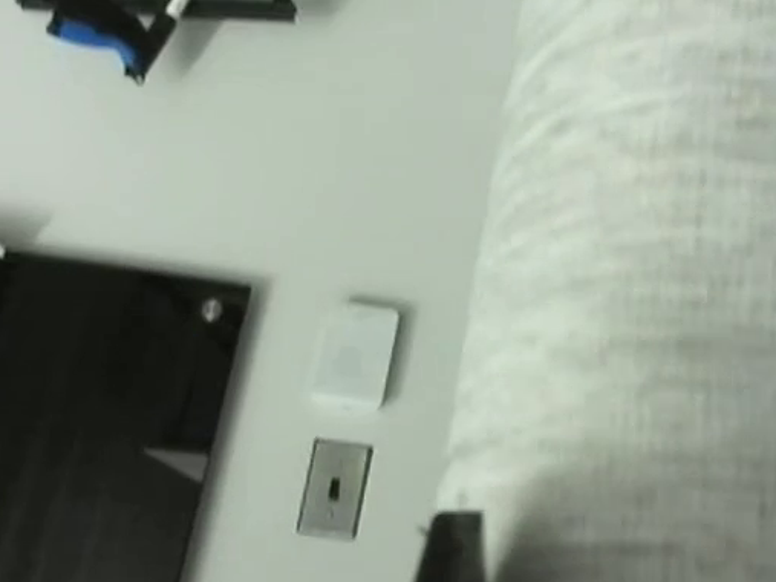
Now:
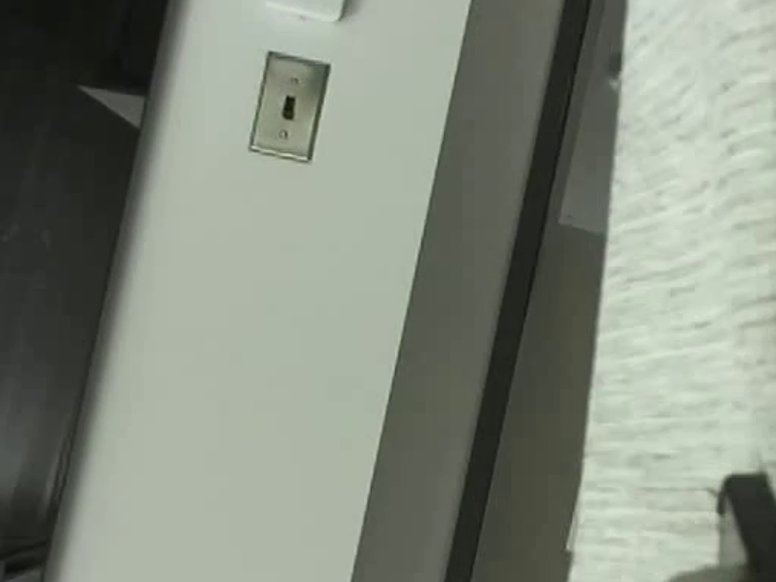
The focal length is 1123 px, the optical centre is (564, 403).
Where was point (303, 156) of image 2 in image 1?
[348, 534]
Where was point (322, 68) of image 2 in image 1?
[365, 450]
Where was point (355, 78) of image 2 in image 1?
[396, 458]
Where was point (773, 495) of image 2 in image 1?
moved
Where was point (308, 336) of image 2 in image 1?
out of view
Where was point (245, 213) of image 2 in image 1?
out of view
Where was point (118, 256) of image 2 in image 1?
out of view
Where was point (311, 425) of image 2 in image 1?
out of view
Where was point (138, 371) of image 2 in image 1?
out of view
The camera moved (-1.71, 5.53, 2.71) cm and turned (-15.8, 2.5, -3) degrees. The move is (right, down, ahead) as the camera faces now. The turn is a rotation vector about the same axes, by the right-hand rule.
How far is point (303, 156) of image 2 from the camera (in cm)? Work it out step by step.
In image 1: (348, 534)
Lens distortion: small
Corrected for the turn = (348, 534) rotated by (15.8, -2.5, 3) degrees = (296, 209)
Parallax in y = 209 - 156 = 53 px
Pixels from centre = 209 - 403 = -194 px
Depth = (focal length * move down - pixels from centre * move ahead) / parallax = (1123 * 5.53 - (-194) * 2.71) / 53 = (6210.19 - (-525.74)) / 53 = 6735.93 / 53 = 127.1 cm
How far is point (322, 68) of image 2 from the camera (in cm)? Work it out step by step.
In image 1: (365, 450)
Lens distortion: small
Corrected for the turn = (365, 450) rotated by (15.8, -2.5, 3) degrees = (313, 122)
Parallax in y = 122 - 68 = 54 px
Pixels from centre = 122 - 403 = -281 px
Depth = (focal length * move down - pixels from centre * move ahead) / parallax = (1123 * 5.53 - (-281) * 2.71) / 54 = (6210.19 - (-761.51)) / 54 = 6971.7 / 54 = 129.1 cm
